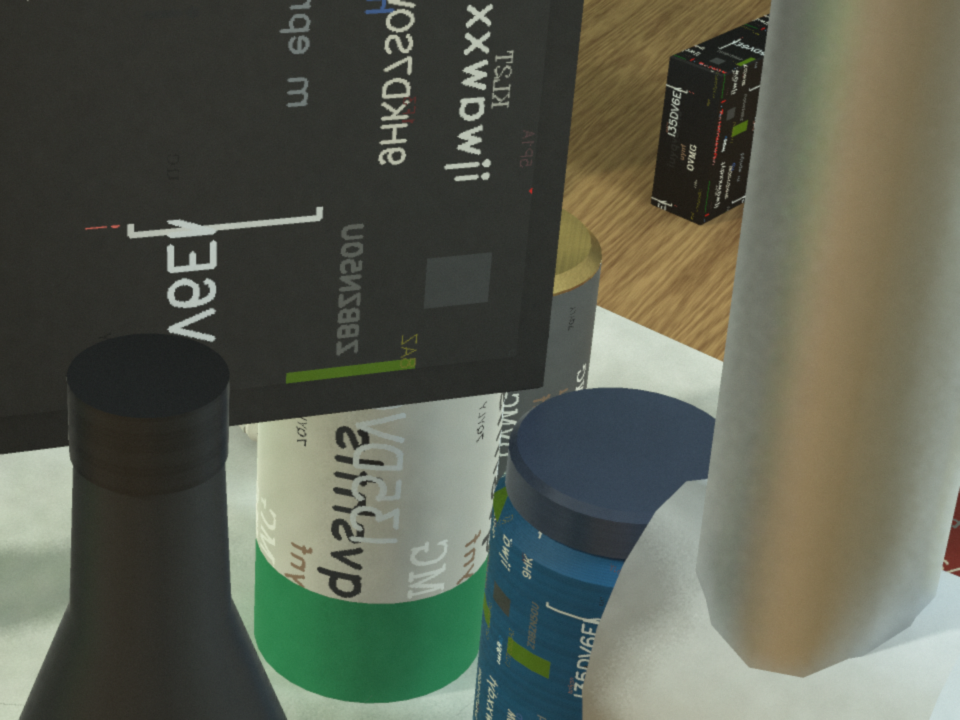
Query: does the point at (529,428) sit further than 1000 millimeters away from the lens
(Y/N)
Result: N
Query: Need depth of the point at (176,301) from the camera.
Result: About 507 millimeters
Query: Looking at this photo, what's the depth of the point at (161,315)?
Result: About 507 millimeters
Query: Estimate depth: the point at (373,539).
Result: About 624 millimeters
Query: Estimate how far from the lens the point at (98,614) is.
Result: About 398 millimeters
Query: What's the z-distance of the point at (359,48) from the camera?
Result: About 488 millimeters
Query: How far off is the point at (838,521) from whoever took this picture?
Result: About 394 millimeters
